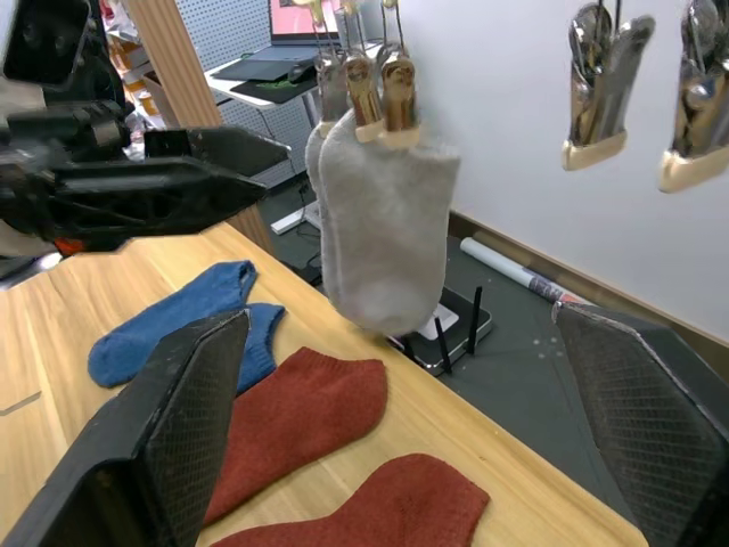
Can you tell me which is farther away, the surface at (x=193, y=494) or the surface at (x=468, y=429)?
surface at (x=468, y=429)
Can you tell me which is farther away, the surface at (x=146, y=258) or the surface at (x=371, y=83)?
surface at (x=146, y=258)
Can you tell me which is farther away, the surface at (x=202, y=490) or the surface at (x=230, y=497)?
surface at (x=230, y=497)
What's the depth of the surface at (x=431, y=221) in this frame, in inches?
12.1
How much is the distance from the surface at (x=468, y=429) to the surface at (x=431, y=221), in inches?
5.6
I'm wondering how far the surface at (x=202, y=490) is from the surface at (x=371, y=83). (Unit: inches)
8.3
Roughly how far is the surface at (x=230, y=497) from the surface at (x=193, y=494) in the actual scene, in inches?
9.7
